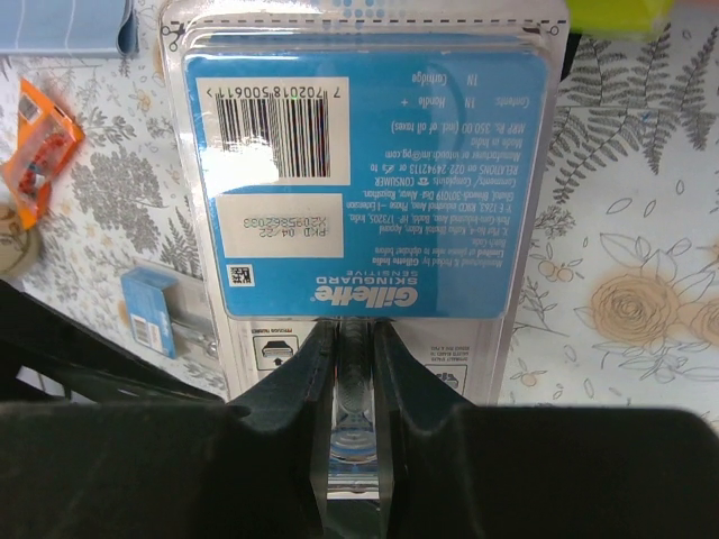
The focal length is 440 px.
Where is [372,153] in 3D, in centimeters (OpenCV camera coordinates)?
(0.3, -2.8, 10.3)

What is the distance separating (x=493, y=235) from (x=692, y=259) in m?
0.16

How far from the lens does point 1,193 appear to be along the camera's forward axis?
1.677 ft

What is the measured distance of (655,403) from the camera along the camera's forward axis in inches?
9.71

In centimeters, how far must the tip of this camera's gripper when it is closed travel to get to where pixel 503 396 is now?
18.6

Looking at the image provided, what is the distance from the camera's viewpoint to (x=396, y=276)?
121 millimetres

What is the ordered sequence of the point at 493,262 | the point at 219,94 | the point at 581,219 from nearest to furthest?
1. the point at 219,94
2. the point at 493,262
3. the point at 581,219

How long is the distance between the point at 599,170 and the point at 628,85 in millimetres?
40

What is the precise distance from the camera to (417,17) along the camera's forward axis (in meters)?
0.10

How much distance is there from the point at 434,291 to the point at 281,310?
0.04 meters

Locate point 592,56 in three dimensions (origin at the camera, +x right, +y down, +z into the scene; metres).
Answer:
(0.110, -0.103, 0.207)

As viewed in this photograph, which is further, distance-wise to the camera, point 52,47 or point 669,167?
point 52,47

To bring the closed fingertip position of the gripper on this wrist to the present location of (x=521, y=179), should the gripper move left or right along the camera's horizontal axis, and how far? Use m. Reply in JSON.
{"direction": "right", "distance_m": 0.043}

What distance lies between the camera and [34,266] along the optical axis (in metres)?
0.60

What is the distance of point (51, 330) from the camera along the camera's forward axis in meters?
0.19

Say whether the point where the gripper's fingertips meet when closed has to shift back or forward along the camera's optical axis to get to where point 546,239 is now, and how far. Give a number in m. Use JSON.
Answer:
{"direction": "forward", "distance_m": 0.097}

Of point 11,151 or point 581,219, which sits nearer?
point 581,219

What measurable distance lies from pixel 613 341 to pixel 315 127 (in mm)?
223

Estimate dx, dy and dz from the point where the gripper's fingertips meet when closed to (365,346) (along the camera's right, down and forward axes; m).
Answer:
(0.003, 0.002, -0.019)

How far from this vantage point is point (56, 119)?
0.43 metres

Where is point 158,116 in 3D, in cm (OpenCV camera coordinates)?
(-17.1, -13.4, 37.2)

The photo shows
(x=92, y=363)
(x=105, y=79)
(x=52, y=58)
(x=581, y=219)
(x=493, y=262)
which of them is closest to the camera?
(x=493, y=262)

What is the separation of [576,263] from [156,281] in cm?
37.6

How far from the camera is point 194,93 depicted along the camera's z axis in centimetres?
10.1

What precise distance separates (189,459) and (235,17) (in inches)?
3.94

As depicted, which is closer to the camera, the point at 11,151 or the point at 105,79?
the point at 105,79

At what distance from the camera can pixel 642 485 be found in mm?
30
